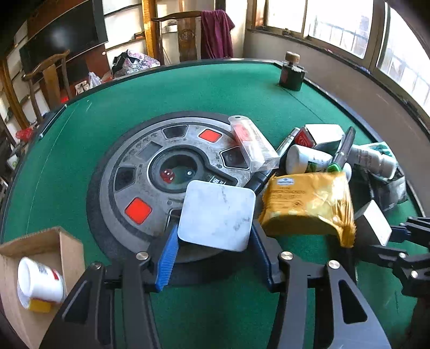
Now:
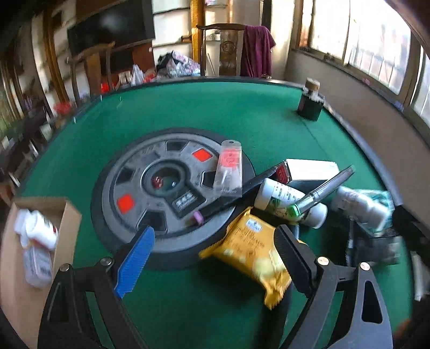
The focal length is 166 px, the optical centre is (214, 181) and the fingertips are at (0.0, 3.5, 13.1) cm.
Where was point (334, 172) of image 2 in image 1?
[342, 133]
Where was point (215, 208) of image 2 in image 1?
[257, 186]
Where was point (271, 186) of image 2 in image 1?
[305, 151]
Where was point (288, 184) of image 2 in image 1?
[315, 148]
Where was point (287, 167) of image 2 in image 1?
[308, 132]
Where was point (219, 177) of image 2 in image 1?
[247, 151]
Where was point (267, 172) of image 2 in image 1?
[284, 142]
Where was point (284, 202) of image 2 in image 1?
[319, 164]
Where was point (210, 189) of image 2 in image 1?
[236, 168]
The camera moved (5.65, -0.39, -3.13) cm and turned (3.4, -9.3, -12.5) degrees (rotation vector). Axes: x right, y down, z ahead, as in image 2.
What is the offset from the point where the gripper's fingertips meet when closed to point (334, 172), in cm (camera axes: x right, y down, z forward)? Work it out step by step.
In image 1: (342, 133)
Lens distortion: too large to triangulate
Depth ≈ 17.5 cm
Right of the camera ≈ 15.7 cm
Down from the camera ≈ -1.1 cm
Offset = (right, down, depth) - fingertips = (15.7, -1.1, 17.5) - (0.0, 3.5, 13.1) = (15.7, -4.6, 4.4) cm
Between the fingers? no
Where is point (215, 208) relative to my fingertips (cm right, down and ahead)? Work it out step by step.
In image 1: (257, 186)
Lens distortion: small
With the camera's turn undone = (257, 186) rotated by (-3.4, 9.3, 12.5) degrees = (284, 209)
Disparity in x = 284 - 215 = 69 px
Pixels from centre = 284 - 214 = 70 px
Depth = (focal length × move right - pixels from centre × move ahead) / disparity = (166 × 5.65 - 70 × (-3.13)) / 69 = (937.9 - (-219.1)) / 69 = 1157 / 69 = 16.8 cm
Right of the camera = (x - centre x) × depth / focal length = (215 - 214) × 16.8 / 166 = 0.1 cm
Down from the camera = (y - centre y) × depth / focal length = (208 - 181) × 16.8 / 166 = 2.7 cm
Offset = (right, down, depth) - fingertips = (0.1, 2.7, 16.8) - (0.0, 3.5, 13.1) = (0.1, -0.8, 3.7) cm
Between the fingers? no
